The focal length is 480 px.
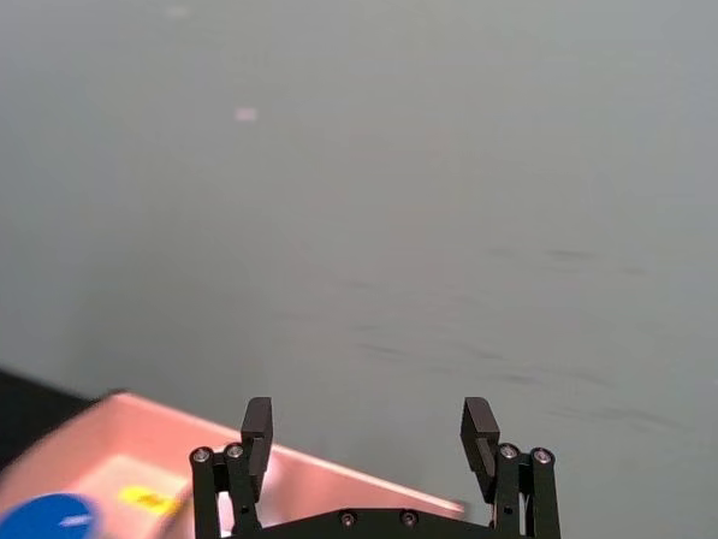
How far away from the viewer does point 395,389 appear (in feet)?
1.531

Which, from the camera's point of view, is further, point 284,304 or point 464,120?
point 284,304

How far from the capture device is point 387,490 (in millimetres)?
318

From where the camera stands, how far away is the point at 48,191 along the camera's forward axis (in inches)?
20.46

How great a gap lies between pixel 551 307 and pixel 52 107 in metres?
0.542

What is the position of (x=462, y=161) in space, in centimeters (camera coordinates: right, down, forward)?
(8.7, -9.1, 39.9)

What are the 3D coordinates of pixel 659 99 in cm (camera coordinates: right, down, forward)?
(22.3, -12.7, 35.3)

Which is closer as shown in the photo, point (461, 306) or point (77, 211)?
point (461, 306)

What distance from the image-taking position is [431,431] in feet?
1.534

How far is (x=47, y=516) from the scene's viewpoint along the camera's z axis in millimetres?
246

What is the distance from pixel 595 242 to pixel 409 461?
275 mm

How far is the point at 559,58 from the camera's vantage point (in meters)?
0.363

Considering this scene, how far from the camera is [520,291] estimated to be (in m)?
0.413

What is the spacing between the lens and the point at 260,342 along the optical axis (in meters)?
0.494

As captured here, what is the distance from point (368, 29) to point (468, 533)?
1.264ft

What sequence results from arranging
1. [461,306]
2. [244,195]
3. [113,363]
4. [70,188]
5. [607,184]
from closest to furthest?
[607,184] < [461,306] < [244,195] < [70,188] < [113,363]

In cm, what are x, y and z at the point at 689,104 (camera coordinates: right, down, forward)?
(24.2, -12.1, 34.9)

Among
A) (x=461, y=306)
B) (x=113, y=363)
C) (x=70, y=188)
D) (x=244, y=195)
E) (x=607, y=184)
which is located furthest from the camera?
(x=113, y=363)

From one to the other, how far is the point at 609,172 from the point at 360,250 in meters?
0.215

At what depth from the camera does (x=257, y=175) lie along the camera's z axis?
45.0 cm

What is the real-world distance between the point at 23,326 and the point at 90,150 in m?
0.257

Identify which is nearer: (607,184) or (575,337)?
(607,184)

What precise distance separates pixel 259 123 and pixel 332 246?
0.438 ft
